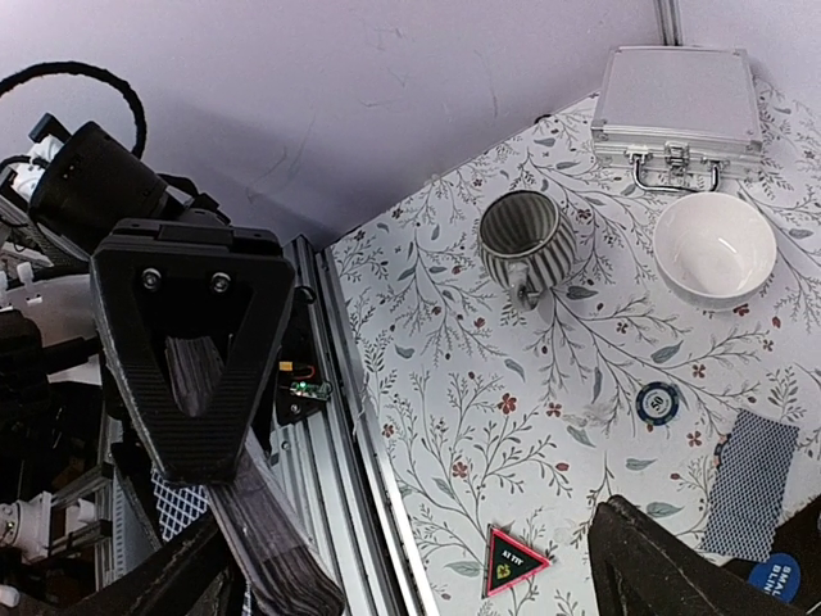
- Where would you grab the lone chip near (x=658, y=403), its right or left side, to pull it in toward the middle of the image?
A) right
B) left
- B
- Because of the white bowl near (x=715, y=247), which side of the frame is the risky lane, left or right?
A) left
B) right
- B
- A person stands in front of the camera, facing it. Which of their hands, left or right, is nearer to the white bowl near (x=715, y=247)?
A) left
B) right
- A
